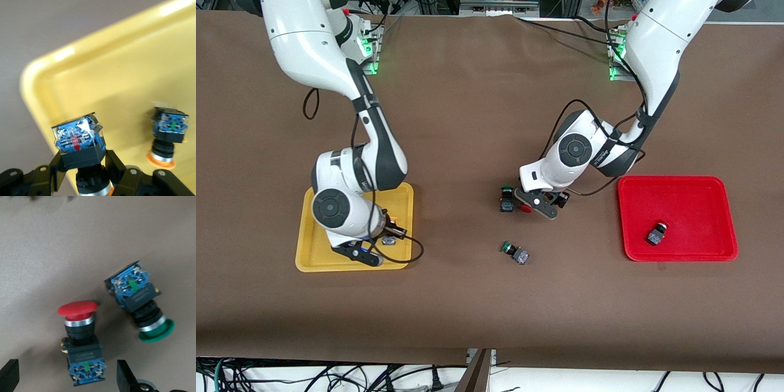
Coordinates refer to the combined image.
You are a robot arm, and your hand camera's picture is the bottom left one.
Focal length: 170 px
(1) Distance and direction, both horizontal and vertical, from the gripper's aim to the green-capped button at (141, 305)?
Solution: Right by 6.8 cm, up by 5.9 cm.
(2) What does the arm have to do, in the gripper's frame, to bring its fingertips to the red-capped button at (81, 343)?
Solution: Right by 1.3 cm, up by 2.2 cm, back by 0.3 cm.
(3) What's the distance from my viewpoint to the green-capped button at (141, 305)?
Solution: Around 15.3 cm.
